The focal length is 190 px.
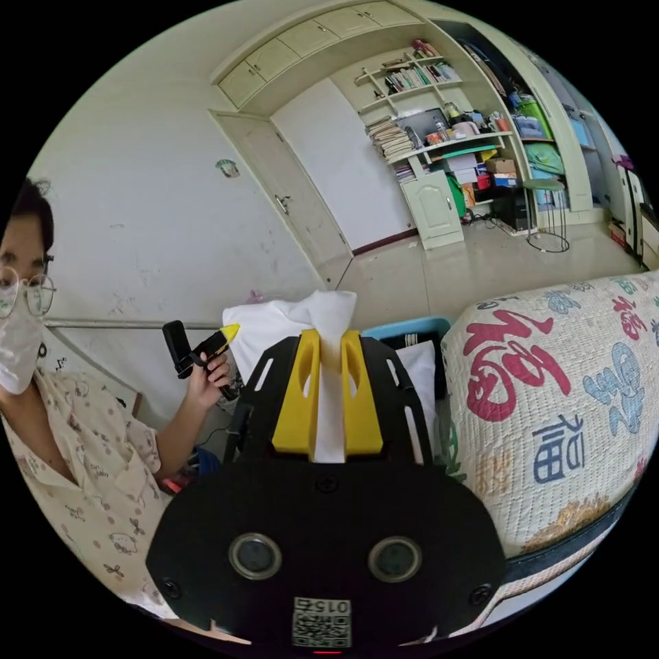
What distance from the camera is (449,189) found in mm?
1494

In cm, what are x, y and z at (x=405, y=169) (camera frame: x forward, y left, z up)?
(164.8, -92.5, 192.1)

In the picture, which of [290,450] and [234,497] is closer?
[234,497]

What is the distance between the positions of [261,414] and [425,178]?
2494 mm

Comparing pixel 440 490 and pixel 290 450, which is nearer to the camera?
pixel 440 490

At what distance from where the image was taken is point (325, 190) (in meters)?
2.475

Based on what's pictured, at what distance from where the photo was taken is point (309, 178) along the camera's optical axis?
2403 mm

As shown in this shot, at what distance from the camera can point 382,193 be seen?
226.4 centimetres

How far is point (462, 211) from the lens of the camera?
1.736m

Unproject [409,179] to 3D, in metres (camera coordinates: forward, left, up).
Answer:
(1.660, -0.950, 1.761)

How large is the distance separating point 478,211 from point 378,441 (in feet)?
10.457

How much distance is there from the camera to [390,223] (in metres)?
2.545

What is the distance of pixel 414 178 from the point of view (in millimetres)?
1605

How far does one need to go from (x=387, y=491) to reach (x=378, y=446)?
1.8cm

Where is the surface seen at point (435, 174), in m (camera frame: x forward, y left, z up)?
(1.441, -1.170, 1.705)

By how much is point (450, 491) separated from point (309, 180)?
3.365 metres

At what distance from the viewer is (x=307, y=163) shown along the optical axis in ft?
7.306

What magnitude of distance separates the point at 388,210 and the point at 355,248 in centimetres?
83.8

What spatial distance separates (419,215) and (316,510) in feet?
8.300

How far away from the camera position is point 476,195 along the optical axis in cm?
161.9
